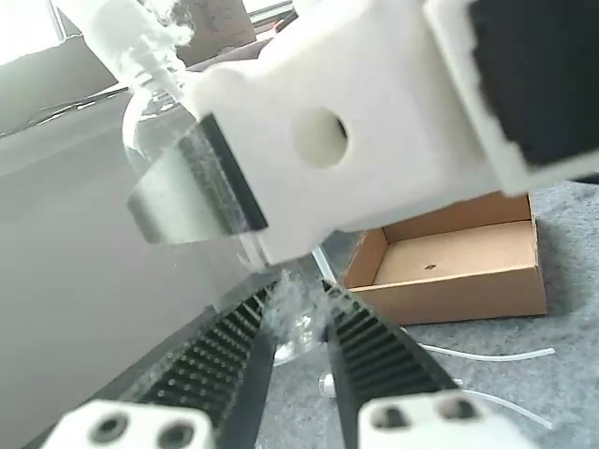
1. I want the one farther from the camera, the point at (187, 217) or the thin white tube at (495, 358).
thin white tube at (495, 358)
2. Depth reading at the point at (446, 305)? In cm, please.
32.4
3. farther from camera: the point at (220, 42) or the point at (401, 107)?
point at (220, 42)
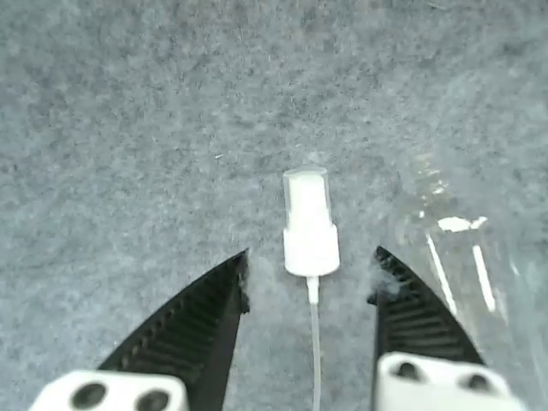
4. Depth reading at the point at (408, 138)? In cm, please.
15.7
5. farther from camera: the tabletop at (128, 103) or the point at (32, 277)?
point at (32, 277)
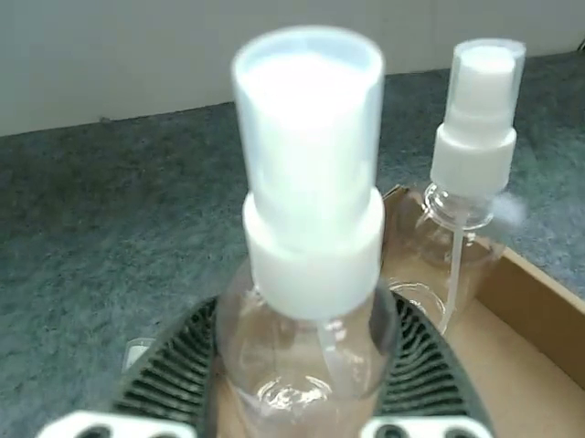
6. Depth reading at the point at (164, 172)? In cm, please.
29.4
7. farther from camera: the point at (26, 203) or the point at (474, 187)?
point at (26, 203)
